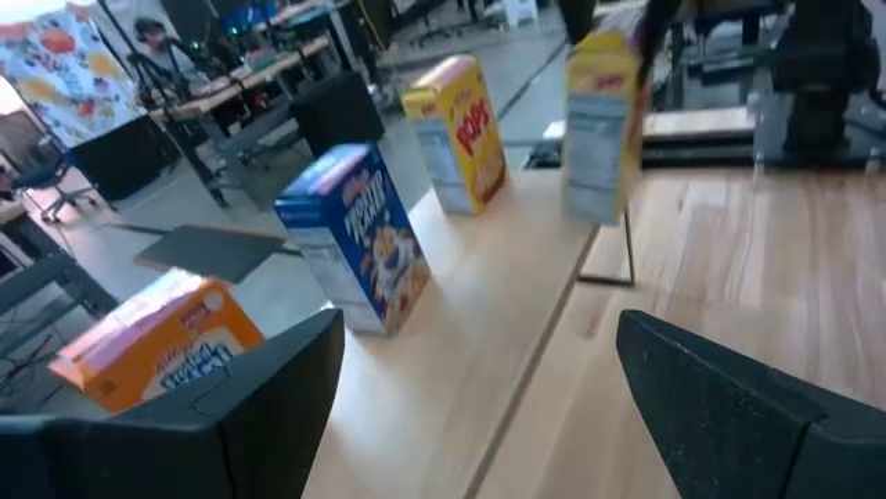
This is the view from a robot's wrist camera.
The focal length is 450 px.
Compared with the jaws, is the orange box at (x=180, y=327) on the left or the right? Left!
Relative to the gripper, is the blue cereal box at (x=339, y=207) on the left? Yes.
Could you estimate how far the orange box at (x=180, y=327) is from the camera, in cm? It's about 21.6 cm away.
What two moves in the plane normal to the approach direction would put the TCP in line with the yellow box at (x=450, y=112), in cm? 0.7 cm to the left and 3.7 cm up, roughly.
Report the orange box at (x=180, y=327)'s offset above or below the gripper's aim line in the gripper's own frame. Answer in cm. In the tool frame, the vertical correction needed to align with the orange box at (x=180, y=327) is 5.2 cm down.
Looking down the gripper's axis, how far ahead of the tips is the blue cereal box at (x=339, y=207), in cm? I'd say 17.3 cm.
